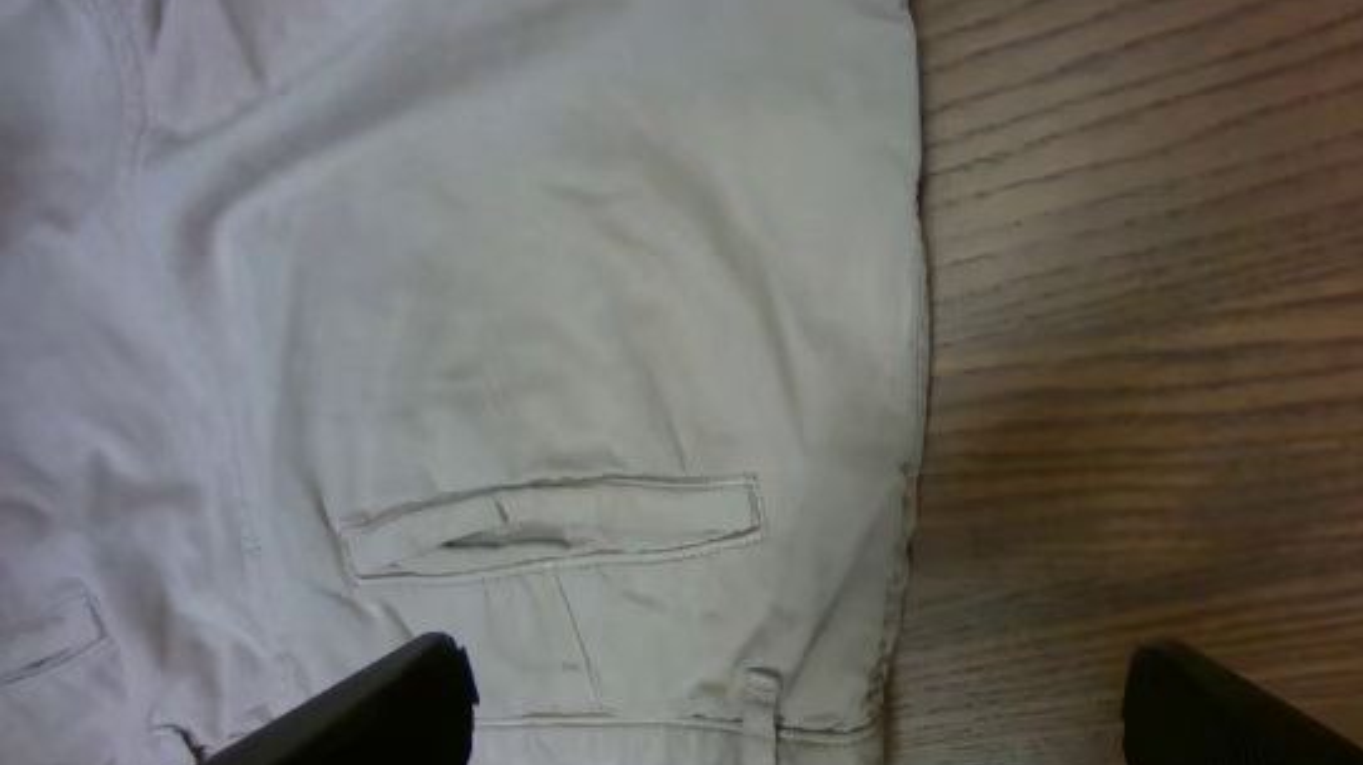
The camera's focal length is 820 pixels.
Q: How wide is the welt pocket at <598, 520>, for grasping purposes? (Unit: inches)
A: 1.1 inches
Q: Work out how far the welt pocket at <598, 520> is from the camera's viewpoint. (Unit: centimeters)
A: 27.6 centimeters
